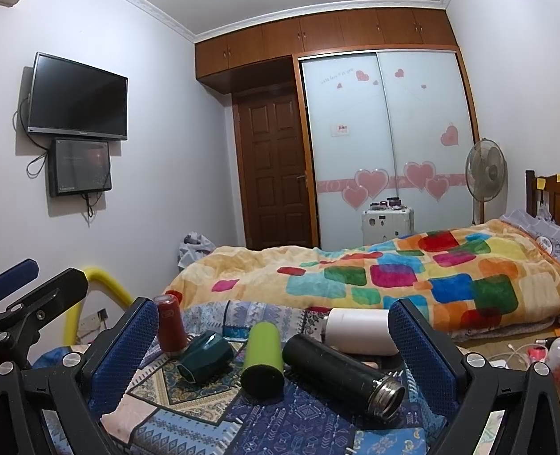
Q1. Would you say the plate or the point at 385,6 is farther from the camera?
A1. No plate visible

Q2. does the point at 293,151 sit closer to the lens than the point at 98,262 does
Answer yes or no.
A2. No

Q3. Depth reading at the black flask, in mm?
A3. About 328 mm

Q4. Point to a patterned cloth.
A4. 280,433

